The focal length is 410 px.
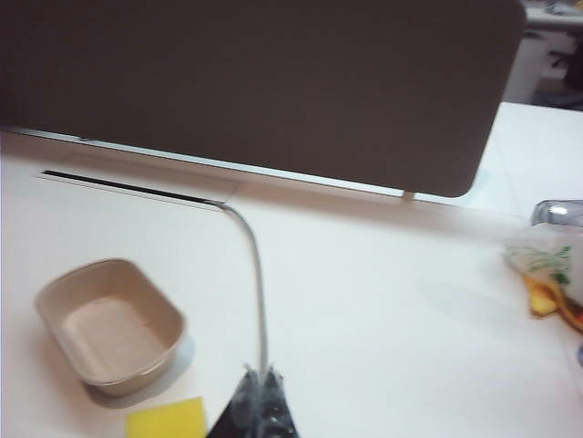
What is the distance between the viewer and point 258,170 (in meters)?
0.852

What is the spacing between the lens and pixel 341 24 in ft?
1.910

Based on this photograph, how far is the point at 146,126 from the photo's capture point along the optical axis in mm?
805

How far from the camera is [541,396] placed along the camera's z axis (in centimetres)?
44.0

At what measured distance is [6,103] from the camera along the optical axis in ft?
2.883

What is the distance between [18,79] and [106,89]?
0.677 ft

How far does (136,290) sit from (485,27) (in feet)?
1.822

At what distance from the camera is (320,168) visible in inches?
29.62

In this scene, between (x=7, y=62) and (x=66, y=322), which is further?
(x=7, y=62)

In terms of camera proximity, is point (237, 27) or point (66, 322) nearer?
point (66, 322)

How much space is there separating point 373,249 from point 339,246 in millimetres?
53

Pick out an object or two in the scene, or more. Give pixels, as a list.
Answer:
- grey cable (260, 294)

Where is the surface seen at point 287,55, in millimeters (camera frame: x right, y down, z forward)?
(-14, -247, 632)

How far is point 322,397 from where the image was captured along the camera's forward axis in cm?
42.9

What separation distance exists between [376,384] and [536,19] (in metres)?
3.461

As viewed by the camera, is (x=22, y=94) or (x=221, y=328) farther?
(x=22, y=94)

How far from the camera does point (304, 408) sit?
0.418 metres

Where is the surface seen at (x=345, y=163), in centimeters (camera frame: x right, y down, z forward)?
(8.6, -9.5, 72.9)
